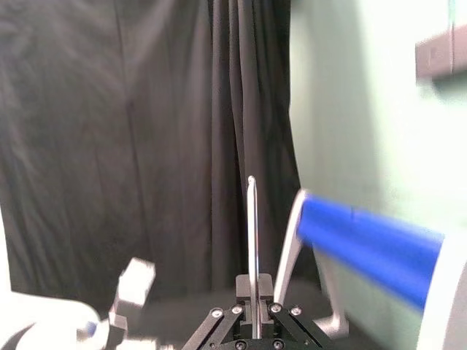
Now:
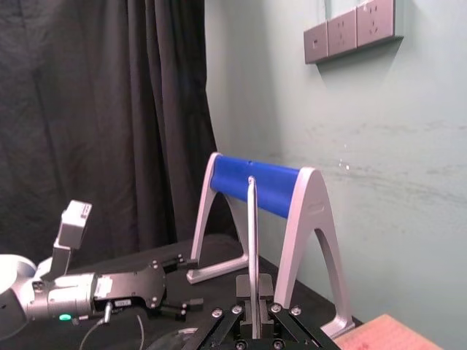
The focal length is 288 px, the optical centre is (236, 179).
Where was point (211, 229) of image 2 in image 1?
hidden
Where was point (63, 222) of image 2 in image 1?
[120, 297]
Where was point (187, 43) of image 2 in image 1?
[272, 67]
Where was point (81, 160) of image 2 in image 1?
[162, 186]
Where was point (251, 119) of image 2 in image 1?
[340, 146]
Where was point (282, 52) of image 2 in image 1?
[383, 70]
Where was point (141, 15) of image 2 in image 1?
[225, 43]
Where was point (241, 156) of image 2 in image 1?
[327, 187]
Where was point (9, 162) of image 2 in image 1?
[102, 186]
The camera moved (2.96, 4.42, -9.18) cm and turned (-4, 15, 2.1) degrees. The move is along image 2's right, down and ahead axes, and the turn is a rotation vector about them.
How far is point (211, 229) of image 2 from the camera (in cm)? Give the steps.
Match in image 1: hidden, so can't triangulate
Depth by eye ≈ 125.2 cm
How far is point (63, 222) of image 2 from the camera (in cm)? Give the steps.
Match in image 1: (120, 297)
Lens distortion: small
Corrected for the turn = (120, 297) rotated by (4, -15, -2.1) degrees = (30, 296)
Shift in y = 296 - 222 = 74 px
Pixels from centre = 296 - 179 = 117 px
Depth = (focal length × move down - pixels from centre × move ahead) / shift = (288 × 4.42 - 117 × (-9.18)) / 74 = (1272.96 - (-1074.06)) / 74 = 2347.02 / 74 = 31.7 cm
